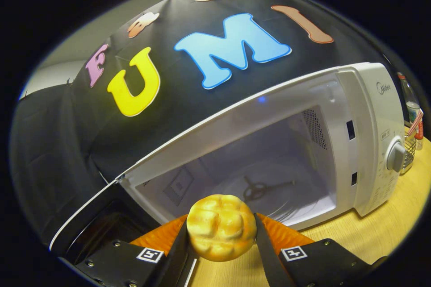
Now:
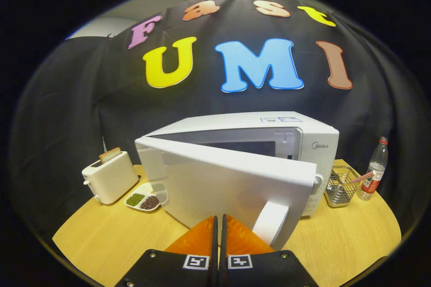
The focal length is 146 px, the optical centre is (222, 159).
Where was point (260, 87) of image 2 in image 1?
[246, 67]
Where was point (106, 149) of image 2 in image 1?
hidden
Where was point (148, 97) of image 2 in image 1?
[132, 129]
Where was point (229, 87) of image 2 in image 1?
[211, 81]
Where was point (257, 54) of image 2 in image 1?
[222, 36]
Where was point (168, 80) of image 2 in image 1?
[142, 102]
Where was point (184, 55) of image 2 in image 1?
[146, 69]
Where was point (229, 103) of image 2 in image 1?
[221, 98]
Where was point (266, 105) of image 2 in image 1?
[265, 81]
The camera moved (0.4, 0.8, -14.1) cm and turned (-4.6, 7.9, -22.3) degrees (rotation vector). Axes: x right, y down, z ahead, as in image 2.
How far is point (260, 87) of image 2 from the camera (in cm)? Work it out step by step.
In image 1: (246, 67)
Lens distortion: too large to triangulate
Estimated depth ≈ 51.5 cm
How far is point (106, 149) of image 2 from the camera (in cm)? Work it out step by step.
In image 1: hidden, so can't triangulate
Estimated depth ≈ 76.1 cm
